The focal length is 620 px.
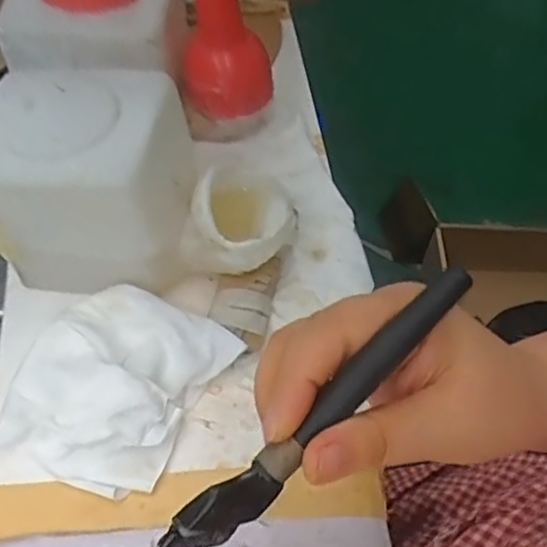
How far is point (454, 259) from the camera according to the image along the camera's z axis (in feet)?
2.619

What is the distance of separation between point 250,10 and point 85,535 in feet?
1.614

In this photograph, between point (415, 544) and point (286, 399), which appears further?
point (415, 544)

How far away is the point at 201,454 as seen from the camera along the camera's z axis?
1.274 feet

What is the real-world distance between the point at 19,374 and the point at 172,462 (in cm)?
11.3

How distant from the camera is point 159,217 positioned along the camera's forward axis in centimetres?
40.2

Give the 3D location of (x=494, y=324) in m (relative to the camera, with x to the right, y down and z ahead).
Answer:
(0.269, 0.061, 0.733)

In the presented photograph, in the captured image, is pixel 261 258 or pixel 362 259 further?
pixel 362 259

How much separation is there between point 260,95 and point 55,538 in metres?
0.352

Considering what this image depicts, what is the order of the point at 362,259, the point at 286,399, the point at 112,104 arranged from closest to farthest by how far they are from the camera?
the point at 286,399, the point at 112,104, the point at 362,259

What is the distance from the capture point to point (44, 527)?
0.362 m

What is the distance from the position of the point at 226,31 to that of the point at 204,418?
28.6 cm

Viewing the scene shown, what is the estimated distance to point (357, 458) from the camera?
20.5 centimetres

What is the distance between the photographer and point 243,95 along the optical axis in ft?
1.640

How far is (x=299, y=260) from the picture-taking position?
47.4 cm

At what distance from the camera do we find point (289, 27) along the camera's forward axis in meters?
0.626

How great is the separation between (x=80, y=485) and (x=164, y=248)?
15.7 cm

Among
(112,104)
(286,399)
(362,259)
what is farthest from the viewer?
(362,259)

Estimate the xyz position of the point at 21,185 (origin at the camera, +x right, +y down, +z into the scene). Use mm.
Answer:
(-145, -50, 374)

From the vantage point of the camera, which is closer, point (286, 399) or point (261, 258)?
point (286, 399)

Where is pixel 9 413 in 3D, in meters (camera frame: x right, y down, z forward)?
(-0.165, 0.088, 0.391)

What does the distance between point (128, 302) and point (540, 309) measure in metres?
0.514

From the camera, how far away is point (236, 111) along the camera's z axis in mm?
507
